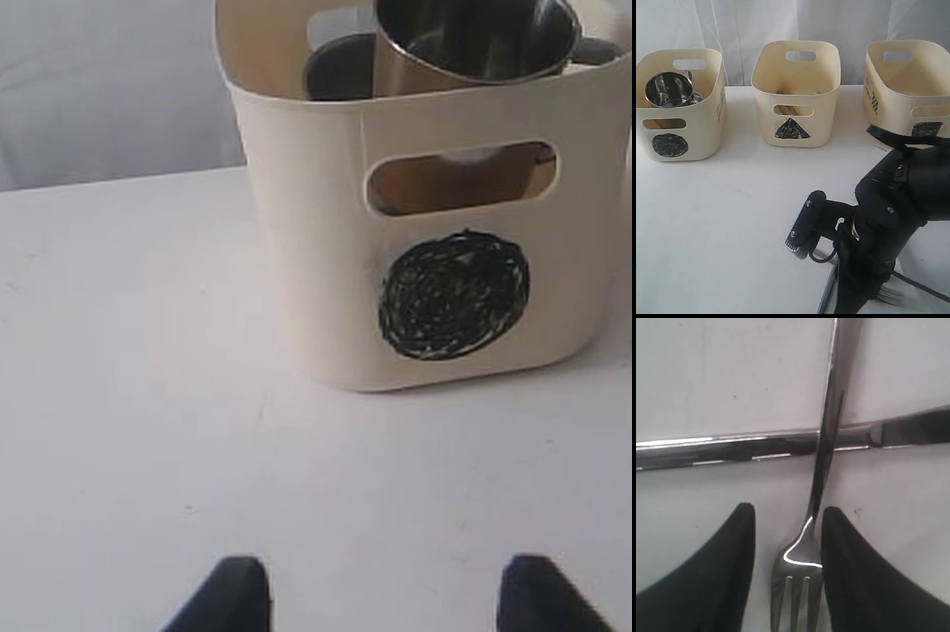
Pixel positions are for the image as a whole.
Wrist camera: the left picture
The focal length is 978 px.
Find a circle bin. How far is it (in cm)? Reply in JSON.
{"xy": [435, 228], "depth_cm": 44.3}
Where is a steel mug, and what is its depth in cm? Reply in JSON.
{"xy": [473, 21], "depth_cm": 54.7}
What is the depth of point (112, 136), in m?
0.791
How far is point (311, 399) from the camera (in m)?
0.506
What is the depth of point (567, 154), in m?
0.435
